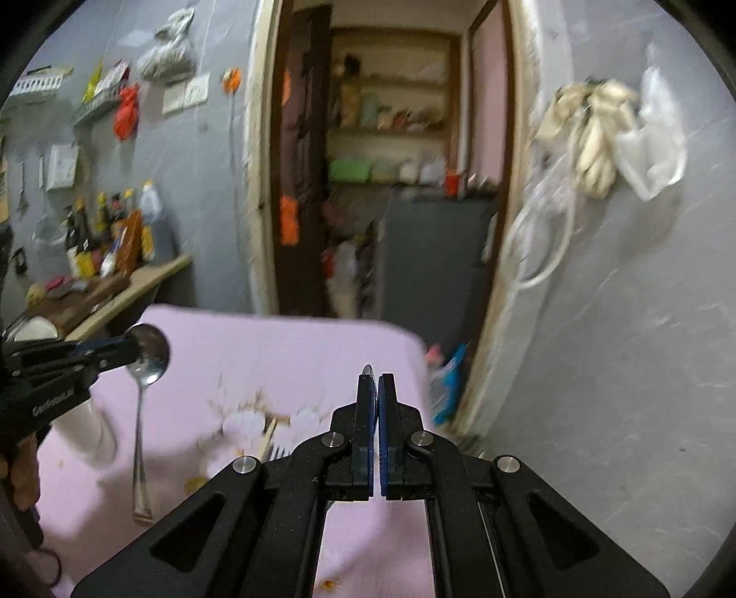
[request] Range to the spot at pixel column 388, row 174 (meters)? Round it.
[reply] 1.71
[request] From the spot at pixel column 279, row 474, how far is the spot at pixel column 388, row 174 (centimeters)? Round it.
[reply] 190
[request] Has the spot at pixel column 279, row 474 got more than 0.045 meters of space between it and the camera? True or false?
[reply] True.
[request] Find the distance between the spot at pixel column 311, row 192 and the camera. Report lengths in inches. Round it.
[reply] 55
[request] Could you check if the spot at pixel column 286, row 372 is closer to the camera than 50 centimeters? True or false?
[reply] True.
